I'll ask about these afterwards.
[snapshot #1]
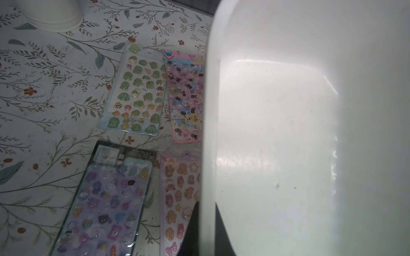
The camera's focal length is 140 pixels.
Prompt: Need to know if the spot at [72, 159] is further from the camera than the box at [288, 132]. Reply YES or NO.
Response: YES

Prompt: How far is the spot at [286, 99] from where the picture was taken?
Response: 131 millimetres

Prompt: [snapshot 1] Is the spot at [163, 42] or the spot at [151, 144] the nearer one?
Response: The spot at [151, 144]

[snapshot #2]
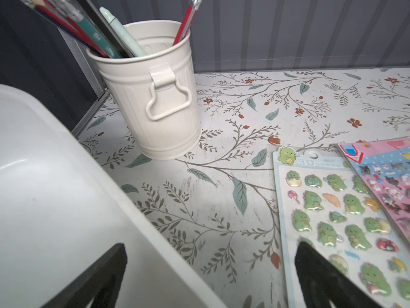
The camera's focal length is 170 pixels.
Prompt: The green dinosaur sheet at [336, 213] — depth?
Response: 157 millimetres

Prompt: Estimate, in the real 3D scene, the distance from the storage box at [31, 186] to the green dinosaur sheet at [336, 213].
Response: 255 millimetres

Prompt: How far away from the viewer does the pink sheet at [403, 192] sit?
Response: 163 millimetres

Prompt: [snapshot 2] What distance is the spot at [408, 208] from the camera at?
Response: 153 millimetres

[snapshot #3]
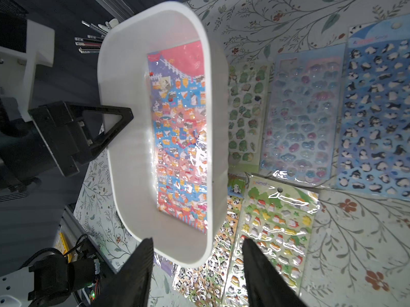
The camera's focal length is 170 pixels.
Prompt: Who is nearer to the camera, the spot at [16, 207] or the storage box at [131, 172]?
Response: The storage box at [131, 172]

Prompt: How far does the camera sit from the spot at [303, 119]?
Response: 270 millimetres

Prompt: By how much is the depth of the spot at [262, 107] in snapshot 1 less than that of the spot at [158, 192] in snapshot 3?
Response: 134 millimetres

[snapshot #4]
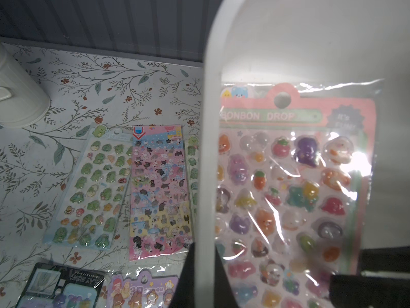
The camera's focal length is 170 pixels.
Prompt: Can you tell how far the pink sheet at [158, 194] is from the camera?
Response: 294 millimetres

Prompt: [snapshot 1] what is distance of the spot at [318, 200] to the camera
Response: 137 millimetres

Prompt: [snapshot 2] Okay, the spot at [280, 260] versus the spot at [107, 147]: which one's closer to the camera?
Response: The spot at [280, 260]

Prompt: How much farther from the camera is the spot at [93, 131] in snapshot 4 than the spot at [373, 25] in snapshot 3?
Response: 80 millimetres

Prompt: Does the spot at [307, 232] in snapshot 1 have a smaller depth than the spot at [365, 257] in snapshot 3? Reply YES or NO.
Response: YES

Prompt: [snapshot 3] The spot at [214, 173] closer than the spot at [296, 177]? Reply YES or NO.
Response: YES

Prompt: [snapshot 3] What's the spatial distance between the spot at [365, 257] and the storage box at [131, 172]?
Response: 310 millimetres

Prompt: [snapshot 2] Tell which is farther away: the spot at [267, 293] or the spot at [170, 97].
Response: The spot at [170, 97]

